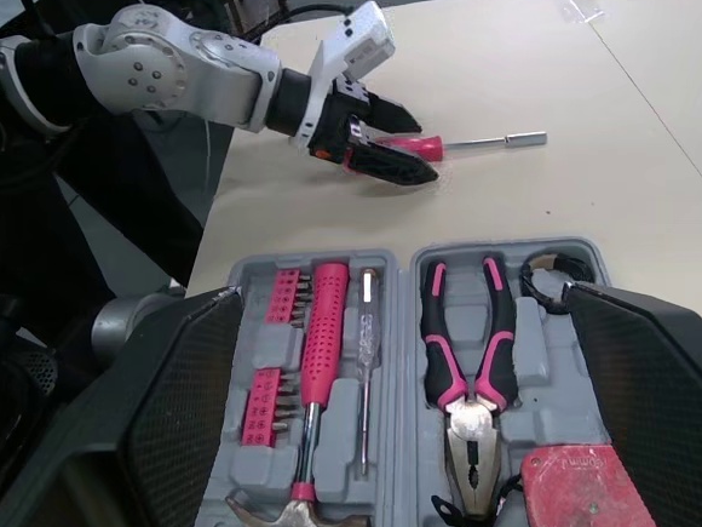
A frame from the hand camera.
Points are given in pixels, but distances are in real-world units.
<question>Judging from the image, how far is the spot at column 465, row 227 from the spot at column 143, row 326?</question>
<answer>12.1 in.</answer>
<question>What depth does the camera see the spot at column 490, row 402 at?</question>
<answer>9.8 in.</answer>
<question>What's the camera's distance to the spot at column 678, row 127?</question>
<answer>15.4 in.</answer>
